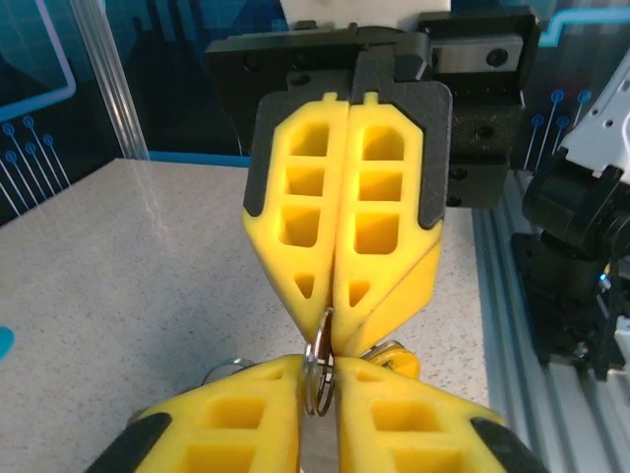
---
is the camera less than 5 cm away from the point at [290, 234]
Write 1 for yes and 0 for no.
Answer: 0
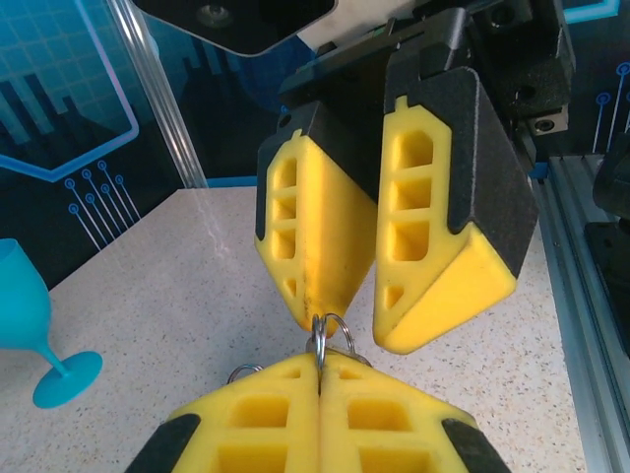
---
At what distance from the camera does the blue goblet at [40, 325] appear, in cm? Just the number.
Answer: 38.0
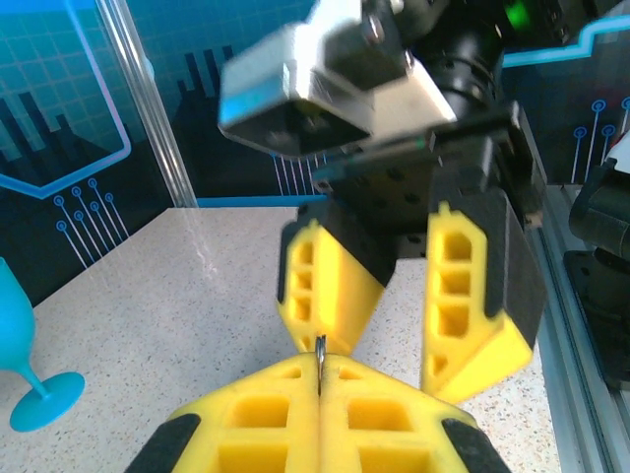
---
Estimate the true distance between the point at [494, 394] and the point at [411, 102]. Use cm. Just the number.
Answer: 29.3
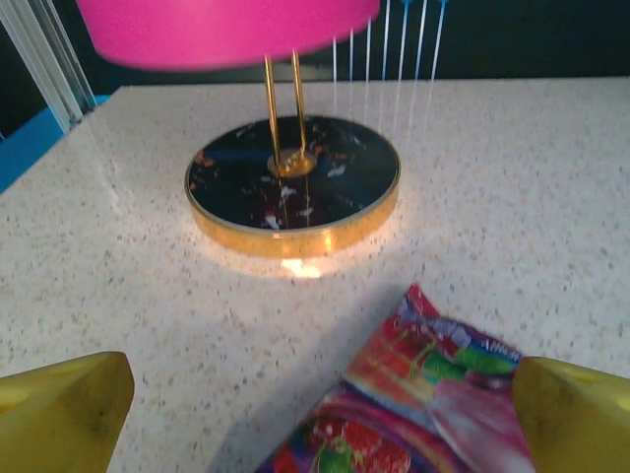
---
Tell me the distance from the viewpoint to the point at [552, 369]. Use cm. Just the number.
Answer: 8.0
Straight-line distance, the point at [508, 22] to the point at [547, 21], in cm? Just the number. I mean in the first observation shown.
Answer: 55.8
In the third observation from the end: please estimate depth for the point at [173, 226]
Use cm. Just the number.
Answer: 71.1
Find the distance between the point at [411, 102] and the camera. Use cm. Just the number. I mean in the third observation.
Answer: 14.2
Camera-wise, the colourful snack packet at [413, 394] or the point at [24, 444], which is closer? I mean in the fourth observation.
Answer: point at [24, 444]
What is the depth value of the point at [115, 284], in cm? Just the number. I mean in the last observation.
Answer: 23.1
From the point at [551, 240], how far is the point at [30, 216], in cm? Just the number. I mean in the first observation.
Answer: 74.4
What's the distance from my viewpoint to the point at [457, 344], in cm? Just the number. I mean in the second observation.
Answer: 36.0
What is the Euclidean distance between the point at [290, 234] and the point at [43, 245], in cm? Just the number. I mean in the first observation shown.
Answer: 59.0
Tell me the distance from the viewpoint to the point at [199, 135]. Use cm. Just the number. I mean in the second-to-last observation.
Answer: 82.3
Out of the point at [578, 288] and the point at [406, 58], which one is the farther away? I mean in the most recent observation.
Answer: point at [406, 58]
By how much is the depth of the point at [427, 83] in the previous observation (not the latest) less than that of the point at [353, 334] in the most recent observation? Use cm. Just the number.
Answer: 6.0
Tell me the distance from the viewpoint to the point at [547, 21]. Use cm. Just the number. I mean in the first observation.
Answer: 53.2
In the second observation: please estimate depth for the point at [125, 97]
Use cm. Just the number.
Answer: 74.4
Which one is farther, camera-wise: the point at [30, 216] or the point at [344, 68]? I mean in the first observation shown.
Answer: point at [30, 216]
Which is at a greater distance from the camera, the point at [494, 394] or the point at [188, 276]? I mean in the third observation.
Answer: point at [188, 276]
